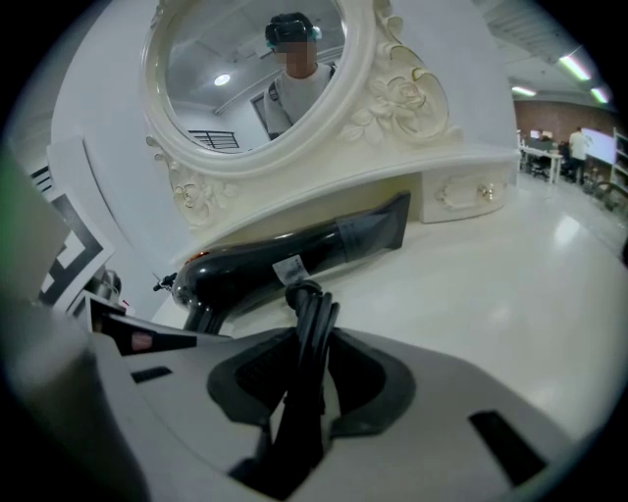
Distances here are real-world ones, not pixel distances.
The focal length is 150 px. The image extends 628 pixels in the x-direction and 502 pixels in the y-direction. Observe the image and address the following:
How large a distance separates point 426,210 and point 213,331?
28.8 cm

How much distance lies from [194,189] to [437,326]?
48.1cm

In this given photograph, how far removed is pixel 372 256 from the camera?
0.174m

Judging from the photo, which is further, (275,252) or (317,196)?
(317,196)

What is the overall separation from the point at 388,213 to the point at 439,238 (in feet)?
0.293

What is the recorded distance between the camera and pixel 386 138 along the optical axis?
20.4cm

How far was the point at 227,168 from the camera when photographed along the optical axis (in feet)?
0.825

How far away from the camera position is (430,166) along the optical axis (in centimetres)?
12.1

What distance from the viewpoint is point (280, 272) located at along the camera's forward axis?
0.130 metres

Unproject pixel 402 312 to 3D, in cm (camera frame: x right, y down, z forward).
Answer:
(7.5, 5.1, 11.1)

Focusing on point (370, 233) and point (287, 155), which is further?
point (287, 155)

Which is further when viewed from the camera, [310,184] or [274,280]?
[310,184]

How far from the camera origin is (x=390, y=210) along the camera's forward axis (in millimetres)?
126

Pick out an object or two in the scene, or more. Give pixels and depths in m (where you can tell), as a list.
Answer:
- bundled black cord [309,333]
- hair dryer [285,257]: 0.126 m

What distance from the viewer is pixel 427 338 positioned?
0.087 metres

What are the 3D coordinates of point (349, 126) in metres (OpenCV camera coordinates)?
(0.058, -0.212, 0.203)

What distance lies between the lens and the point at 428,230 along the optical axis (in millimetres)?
166

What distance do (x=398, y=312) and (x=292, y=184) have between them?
26.6 centimetres
